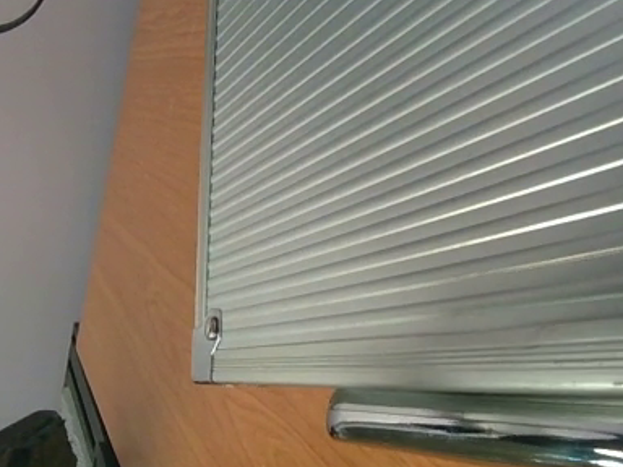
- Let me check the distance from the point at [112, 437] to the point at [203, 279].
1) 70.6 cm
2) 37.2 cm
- 2
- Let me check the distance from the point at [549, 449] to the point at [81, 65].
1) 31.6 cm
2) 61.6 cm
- 2
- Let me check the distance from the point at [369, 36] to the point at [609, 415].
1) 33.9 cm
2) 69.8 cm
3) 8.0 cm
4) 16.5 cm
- 3
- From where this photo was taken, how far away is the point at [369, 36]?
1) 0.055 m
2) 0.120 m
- 2
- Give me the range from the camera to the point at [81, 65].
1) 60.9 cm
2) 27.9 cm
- 1
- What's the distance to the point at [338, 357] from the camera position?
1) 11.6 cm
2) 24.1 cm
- 1
